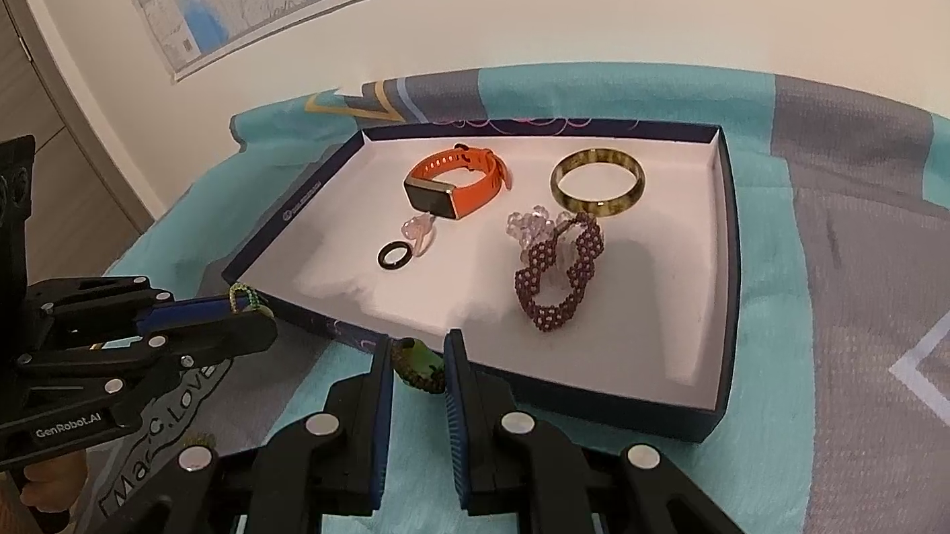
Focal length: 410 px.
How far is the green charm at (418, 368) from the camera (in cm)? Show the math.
True size ≈ 1.6 cm
Endpoints: (418, 339), (418, 389)
Apparent size = 389 - 339 = 50 px
Distance = focal length × true size / apparent size = 410 × 1.6 / 50 = 13.1 cm
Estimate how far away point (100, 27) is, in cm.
68.0
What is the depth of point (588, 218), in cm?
20.8
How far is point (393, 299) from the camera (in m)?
0.237
